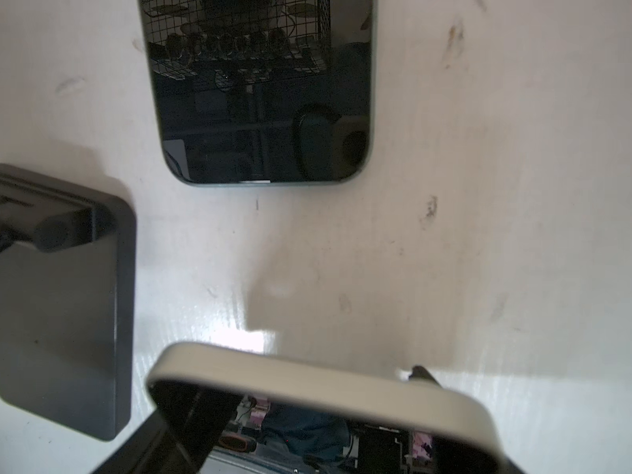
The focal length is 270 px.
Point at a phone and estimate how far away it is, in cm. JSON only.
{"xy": [263, 68], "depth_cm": 8.2}
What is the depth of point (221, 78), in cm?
8.4
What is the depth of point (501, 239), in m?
0.088
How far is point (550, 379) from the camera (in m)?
0.097
